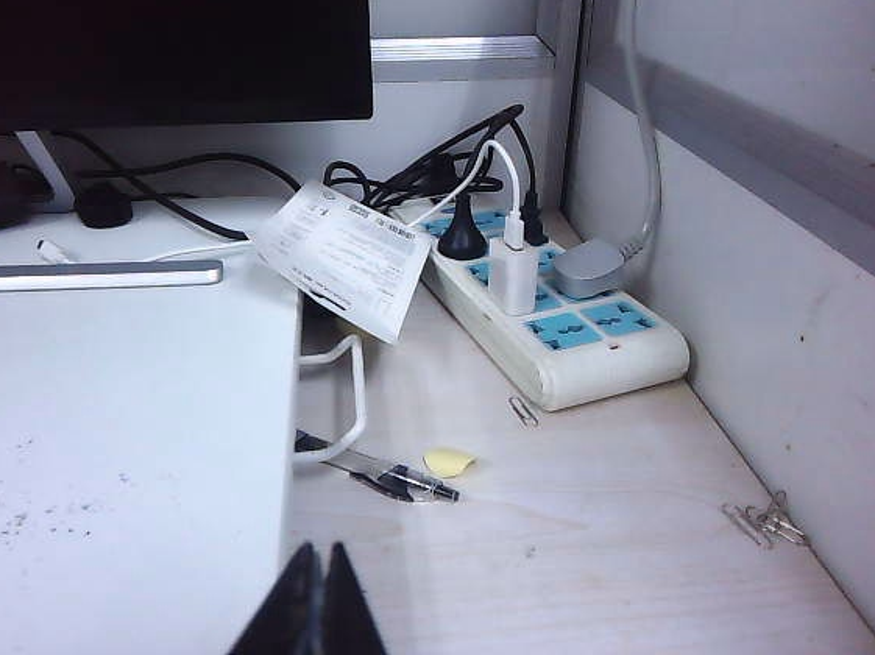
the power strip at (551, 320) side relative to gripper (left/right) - Right
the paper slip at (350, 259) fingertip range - 36.7 centimetres
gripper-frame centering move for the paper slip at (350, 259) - 2.4 centimetres to the left; 14.8 centimetres down
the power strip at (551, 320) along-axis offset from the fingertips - 29.9 centimetres
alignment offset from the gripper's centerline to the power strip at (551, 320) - 10.3 centimetres to the right; 16.9 centimetres down
